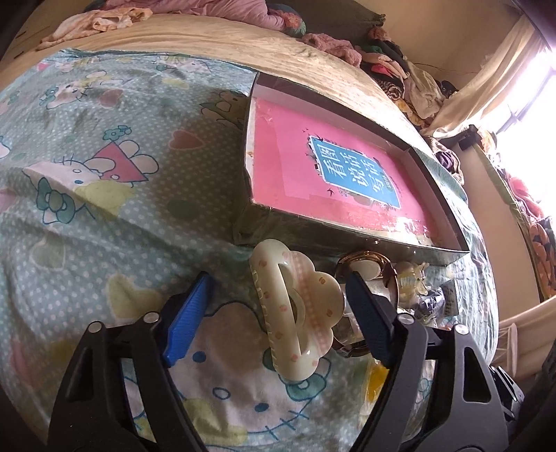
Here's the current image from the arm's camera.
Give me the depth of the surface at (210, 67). about 26 centimeters
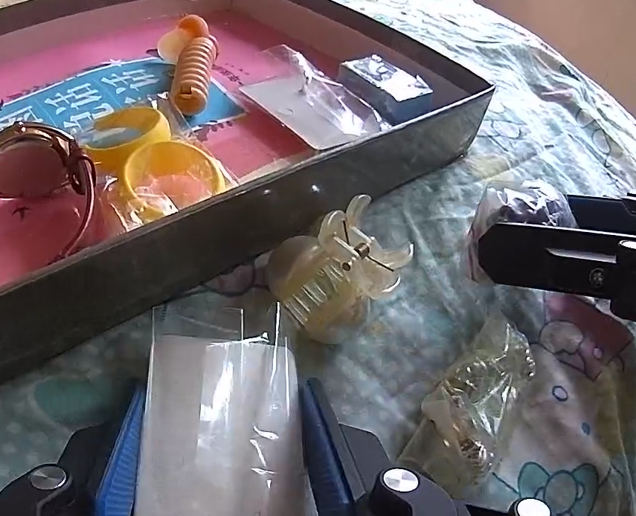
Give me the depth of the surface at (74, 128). about 18 centimeters
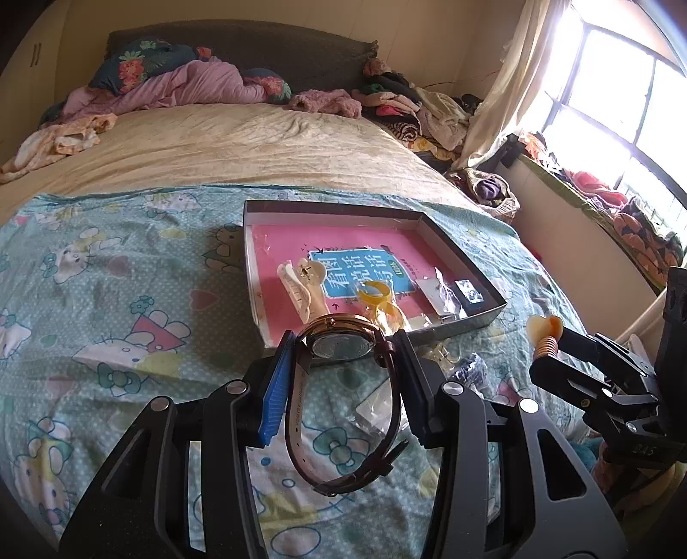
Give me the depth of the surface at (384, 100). about 139 centimeters
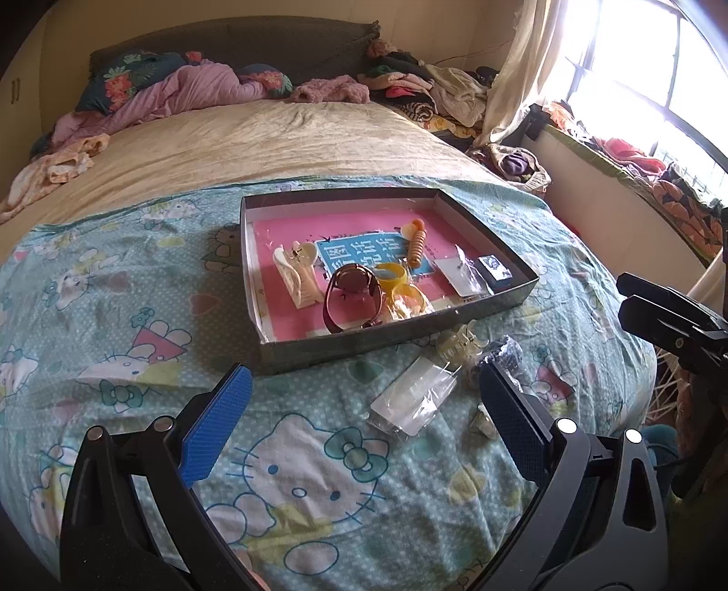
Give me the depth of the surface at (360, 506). about 14 centimeters
